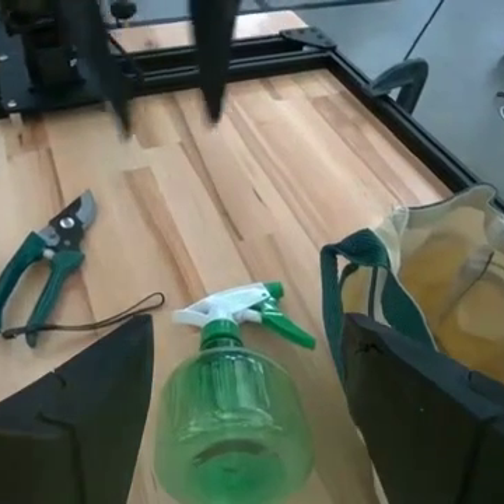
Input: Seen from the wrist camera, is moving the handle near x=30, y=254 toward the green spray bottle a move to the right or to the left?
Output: right
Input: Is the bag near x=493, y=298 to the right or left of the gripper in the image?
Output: right
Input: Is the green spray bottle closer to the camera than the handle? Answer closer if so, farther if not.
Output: closer
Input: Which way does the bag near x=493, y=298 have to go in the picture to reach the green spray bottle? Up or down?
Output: down
